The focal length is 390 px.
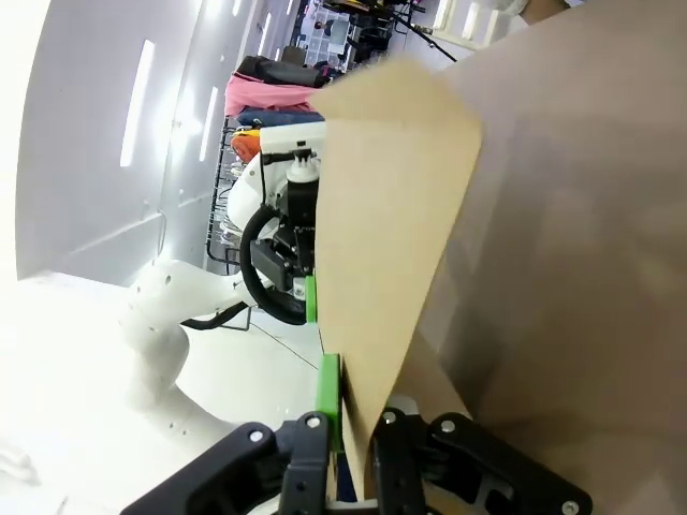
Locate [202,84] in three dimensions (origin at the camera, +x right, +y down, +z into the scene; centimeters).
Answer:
(-173.4, -219.2, 414.6)

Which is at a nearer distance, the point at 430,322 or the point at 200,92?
the point at 430,322

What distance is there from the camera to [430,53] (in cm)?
340.2

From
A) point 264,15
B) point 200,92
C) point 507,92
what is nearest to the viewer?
point 507,92

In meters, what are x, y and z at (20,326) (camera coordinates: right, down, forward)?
(-1.847, 0.353, 1.638)

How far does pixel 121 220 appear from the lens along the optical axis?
9.699 feet

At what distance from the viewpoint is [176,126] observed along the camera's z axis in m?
3.736

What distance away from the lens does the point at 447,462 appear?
97 millimetres

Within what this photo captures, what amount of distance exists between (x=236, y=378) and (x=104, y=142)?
2.006 m

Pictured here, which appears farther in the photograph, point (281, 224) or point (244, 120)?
point (244, 120)

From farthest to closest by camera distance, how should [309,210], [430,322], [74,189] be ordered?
1. [74,189]
2. [430,322]
3. [309,210]

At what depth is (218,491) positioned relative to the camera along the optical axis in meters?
0.085

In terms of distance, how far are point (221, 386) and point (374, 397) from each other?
1853mm

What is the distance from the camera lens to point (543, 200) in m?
0.254

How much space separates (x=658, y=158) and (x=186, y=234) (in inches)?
210.11

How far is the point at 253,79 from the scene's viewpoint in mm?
1728

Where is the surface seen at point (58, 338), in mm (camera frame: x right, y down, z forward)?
(-1545, 398, 1665)

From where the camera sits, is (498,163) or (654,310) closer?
(654,310)

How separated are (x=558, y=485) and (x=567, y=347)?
0.156 m

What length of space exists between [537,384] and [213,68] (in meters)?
5.215

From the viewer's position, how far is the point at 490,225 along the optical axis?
13.11 inches

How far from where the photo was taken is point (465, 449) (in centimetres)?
9.3

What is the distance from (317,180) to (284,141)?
5.3 centimetres
